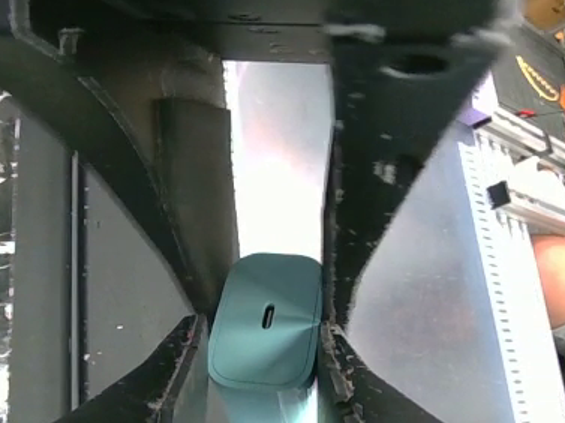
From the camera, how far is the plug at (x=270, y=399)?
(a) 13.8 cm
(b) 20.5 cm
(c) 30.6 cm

(a)

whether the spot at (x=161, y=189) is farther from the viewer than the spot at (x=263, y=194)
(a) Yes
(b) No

(b)

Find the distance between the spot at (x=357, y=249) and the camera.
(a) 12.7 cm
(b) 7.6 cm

(a)

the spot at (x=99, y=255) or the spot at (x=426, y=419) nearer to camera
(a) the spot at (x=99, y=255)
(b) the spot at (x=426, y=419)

(b)

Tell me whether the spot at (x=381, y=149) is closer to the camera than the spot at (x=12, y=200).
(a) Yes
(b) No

(a)

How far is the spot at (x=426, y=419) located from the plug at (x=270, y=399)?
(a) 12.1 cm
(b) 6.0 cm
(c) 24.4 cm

(b)

